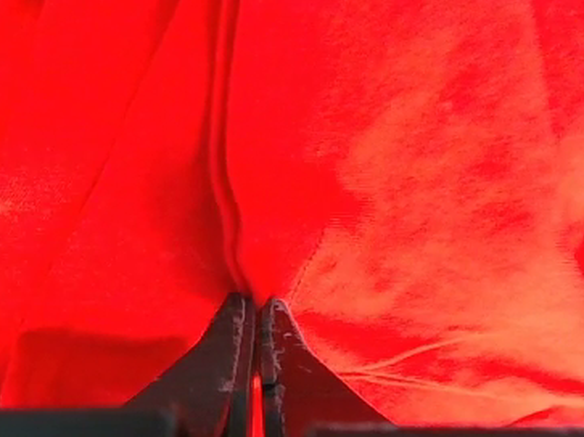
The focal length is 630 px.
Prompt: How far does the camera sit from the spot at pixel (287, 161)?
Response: 13.4 cm.

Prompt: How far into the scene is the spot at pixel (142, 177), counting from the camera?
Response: 13.1 cm.

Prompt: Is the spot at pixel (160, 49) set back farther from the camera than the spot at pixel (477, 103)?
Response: No.

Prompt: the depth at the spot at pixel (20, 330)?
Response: 14.0 cm.

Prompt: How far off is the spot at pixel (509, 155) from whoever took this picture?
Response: 15.1 cm.

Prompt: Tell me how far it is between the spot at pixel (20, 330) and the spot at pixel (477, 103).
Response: 11.5 cm.

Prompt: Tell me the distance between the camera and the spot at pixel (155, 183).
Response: 13.2 cm.

